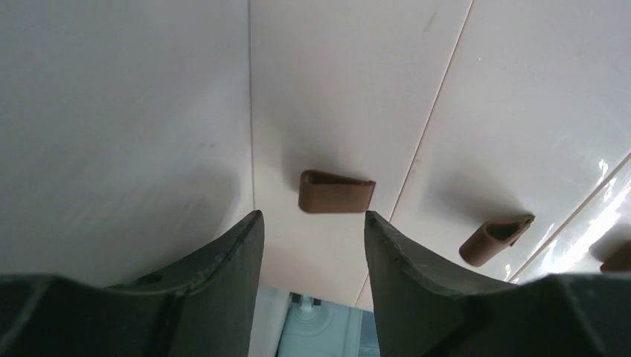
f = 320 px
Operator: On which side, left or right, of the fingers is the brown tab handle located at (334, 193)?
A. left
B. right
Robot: B
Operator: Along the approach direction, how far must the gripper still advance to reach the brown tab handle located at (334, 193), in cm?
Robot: 1.3 cm.
